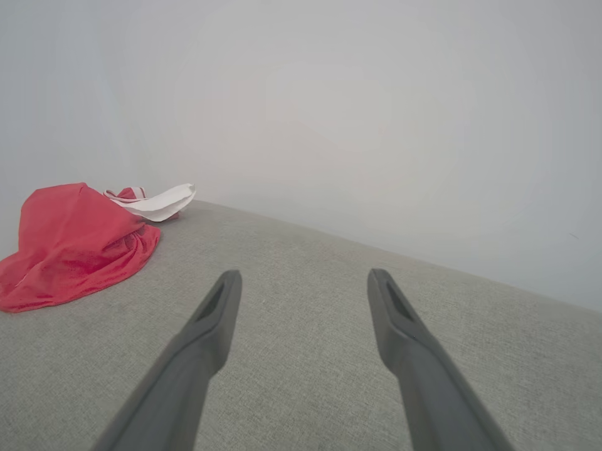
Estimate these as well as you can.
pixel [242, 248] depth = 431 mm
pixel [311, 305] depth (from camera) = 323 mm
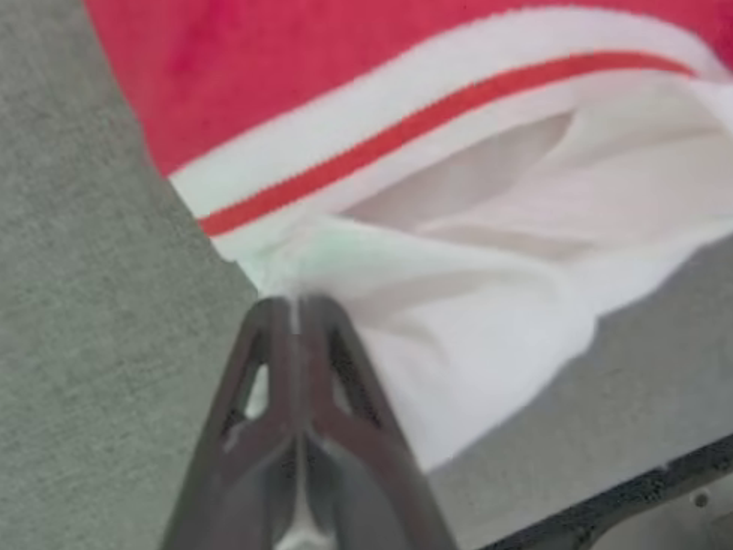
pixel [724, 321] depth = 173 mm
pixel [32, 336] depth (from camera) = 145 mm
